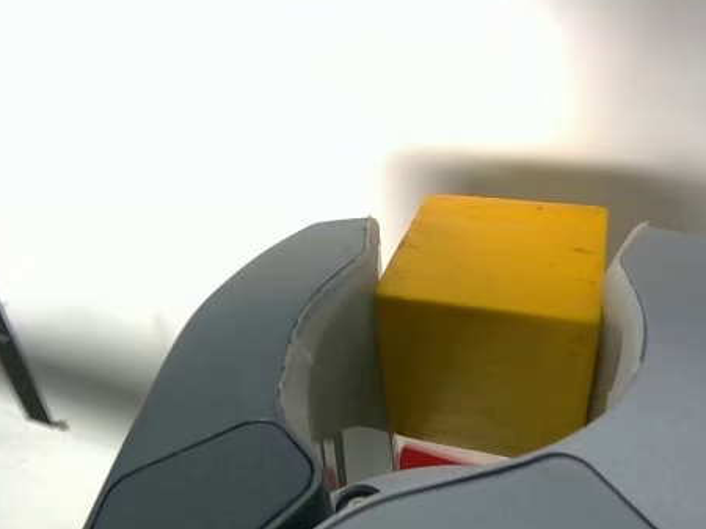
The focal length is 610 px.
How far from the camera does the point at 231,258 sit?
0.766ft

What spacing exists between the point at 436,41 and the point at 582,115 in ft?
0.142

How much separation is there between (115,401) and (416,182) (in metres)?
0.217

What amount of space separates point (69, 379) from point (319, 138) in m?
0.214

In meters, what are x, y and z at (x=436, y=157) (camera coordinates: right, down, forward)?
(0.025, -0.031, 0.182)

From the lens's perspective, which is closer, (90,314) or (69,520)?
(90,314)

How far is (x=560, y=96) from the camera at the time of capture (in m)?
0.159

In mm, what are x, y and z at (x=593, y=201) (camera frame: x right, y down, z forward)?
(69, -18, 172)

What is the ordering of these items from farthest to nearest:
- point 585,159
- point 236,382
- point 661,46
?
1. point 585,159
2. point 661,46
3. point 236,382

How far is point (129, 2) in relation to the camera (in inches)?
7.35

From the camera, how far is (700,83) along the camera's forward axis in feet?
0.479

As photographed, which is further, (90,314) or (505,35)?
(90,314)

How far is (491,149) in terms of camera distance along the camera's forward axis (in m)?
0.174

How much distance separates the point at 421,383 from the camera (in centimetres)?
11.4

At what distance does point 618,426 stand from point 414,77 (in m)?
0.127

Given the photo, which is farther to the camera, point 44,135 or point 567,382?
point 44,135

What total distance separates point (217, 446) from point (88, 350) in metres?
0.254

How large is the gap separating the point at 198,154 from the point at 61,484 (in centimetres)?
29.7

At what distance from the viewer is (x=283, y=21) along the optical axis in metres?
0.174

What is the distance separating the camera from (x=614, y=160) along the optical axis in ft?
0.537

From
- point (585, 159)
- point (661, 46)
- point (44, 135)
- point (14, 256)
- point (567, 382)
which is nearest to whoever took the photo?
point (567, 382)

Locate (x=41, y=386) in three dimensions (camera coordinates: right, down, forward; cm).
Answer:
(-16.9, 6.7, 33.6)

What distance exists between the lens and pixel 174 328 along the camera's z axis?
0.883ft
